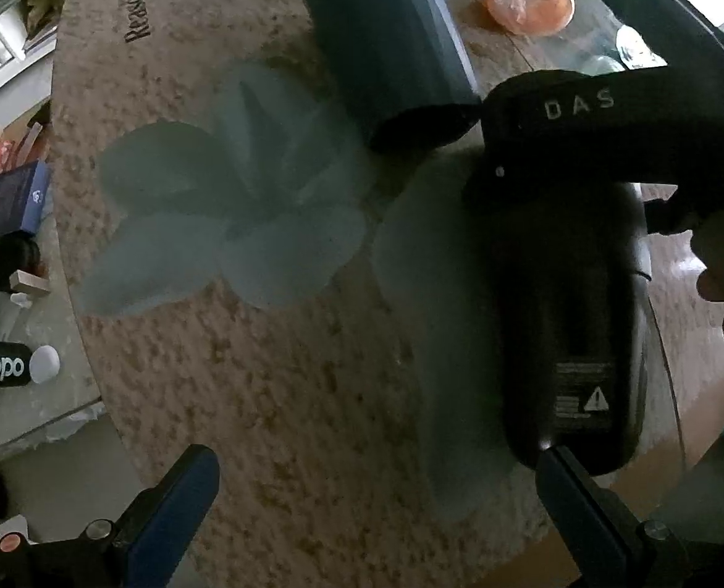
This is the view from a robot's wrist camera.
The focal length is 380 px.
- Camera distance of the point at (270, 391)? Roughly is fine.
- approx. 166mm
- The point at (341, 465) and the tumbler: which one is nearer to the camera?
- the tumbler
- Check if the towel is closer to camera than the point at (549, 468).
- I can't see the towel here.
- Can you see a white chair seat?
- no
